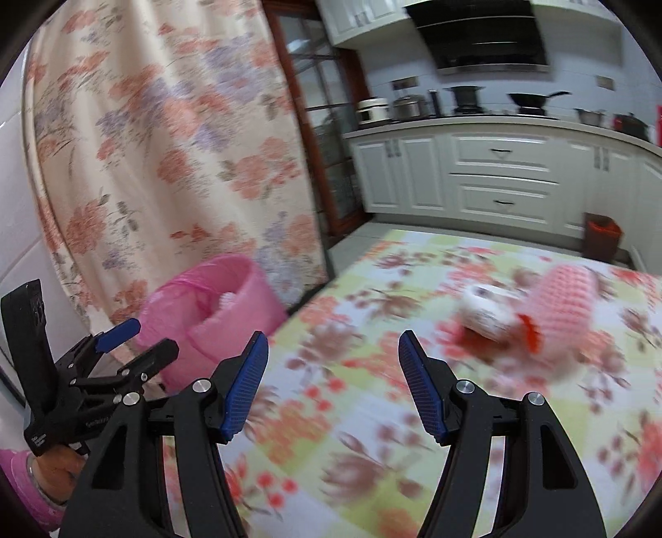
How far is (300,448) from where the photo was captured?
0.194 m

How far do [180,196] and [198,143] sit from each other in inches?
4.87

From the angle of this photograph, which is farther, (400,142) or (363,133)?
(363,133)

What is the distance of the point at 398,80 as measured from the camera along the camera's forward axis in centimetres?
168.8

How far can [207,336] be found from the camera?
27.2cm

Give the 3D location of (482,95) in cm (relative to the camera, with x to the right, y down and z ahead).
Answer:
(112.5, -133.2, 131.6)

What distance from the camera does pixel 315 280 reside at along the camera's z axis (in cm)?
77.6

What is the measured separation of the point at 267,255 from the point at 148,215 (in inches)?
12.34

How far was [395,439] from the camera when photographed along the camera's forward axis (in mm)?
179

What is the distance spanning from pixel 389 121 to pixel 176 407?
6.801 ft

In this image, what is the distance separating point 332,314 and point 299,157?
1.640 ft

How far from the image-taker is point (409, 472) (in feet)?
0.491

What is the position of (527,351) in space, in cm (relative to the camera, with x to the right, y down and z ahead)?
(20.1, 8.1, 19.8)

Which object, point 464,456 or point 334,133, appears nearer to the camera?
point 464,456

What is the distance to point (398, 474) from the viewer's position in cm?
15.1

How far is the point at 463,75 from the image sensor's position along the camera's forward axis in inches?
51.49

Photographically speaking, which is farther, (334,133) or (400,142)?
(334,133)

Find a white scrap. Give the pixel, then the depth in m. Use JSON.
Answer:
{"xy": [488, 315], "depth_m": 0.210}
